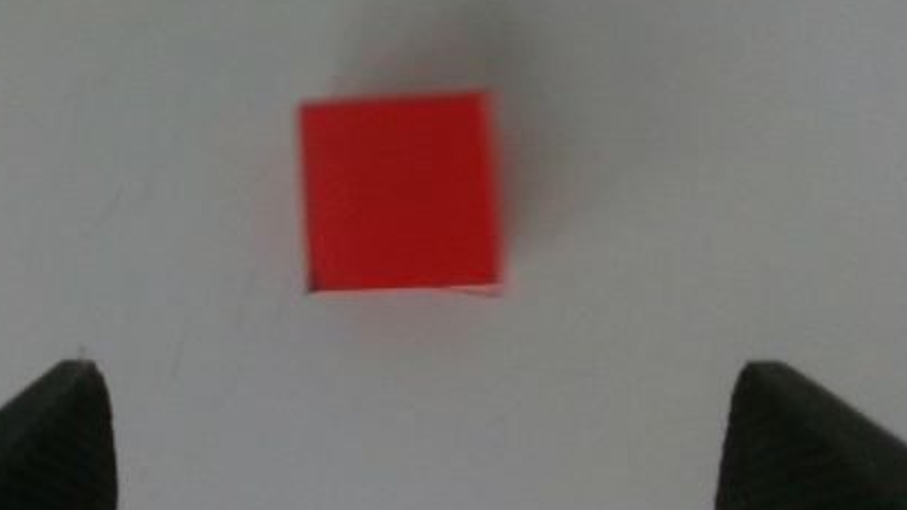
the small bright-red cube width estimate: 5 cm
